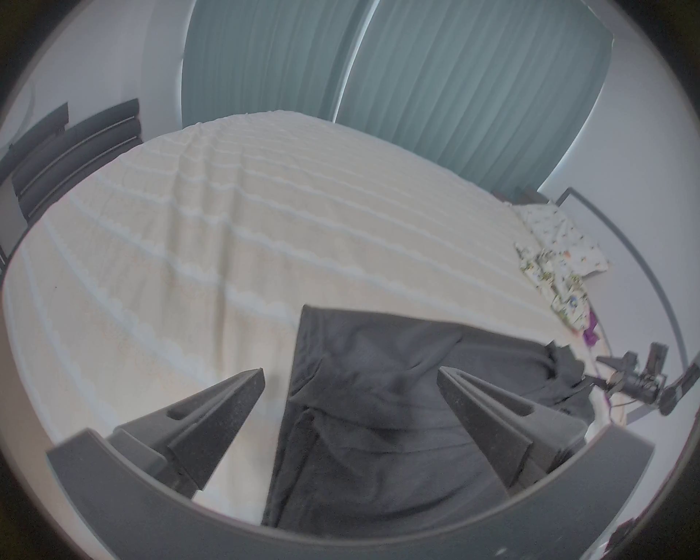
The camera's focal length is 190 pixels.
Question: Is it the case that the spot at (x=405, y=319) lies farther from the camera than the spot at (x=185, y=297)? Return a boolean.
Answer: True

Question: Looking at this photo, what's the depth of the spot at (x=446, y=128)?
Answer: 104.2 cm.

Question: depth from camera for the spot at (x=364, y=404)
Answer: 12.1 cm.

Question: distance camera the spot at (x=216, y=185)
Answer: 23.7 cm.

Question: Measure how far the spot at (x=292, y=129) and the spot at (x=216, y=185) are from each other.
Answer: 52.6 cm.

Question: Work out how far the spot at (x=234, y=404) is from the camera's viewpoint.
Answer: 6.3 cm.

